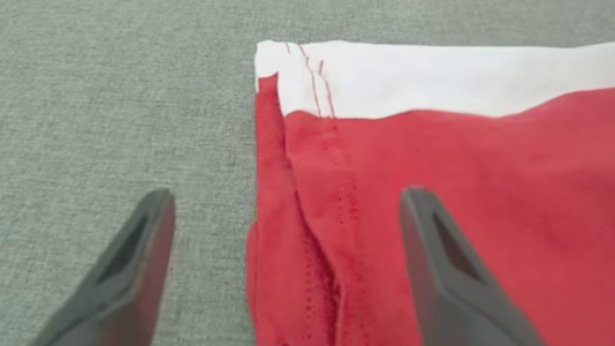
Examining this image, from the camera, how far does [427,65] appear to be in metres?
0.216

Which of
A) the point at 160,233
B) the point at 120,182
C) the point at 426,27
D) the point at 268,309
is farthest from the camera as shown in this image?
the point at 426,27

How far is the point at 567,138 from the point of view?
0.177 meters

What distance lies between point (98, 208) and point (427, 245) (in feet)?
0.382

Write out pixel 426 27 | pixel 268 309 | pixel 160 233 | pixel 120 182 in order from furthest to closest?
pixel 426 27 > pixel 120 182 > pixel 268 309 > pixel 160 233

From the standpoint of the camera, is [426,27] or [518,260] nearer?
[518,260]

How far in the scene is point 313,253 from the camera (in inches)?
6.25

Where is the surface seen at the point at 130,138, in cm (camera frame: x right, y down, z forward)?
(-6.1, -1.2, 19.2)

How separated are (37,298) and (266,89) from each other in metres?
0.105

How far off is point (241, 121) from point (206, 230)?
0.154 feet

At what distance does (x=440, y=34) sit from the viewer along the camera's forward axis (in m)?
0.240

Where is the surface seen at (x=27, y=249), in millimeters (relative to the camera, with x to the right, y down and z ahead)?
(-83, 23, 161)

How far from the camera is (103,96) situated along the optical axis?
0.206 metres

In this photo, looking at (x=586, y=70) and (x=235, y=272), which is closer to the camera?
(x=235, y=272)

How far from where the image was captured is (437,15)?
0.252m

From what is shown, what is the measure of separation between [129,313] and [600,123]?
0.161m

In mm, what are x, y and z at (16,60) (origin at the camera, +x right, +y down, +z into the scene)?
(-117, -45, 221)

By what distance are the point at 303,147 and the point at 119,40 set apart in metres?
0.102

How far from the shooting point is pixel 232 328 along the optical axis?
149mm

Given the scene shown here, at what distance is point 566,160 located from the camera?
16.9cm

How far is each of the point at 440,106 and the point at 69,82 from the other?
0.139 metres

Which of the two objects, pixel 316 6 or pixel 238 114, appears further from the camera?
pixel 316 6

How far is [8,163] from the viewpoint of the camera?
0.601 feet
